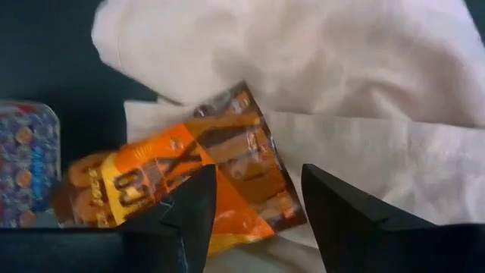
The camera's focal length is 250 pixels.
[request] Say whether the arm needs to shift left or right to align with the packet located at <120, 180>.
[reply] Looks like left.
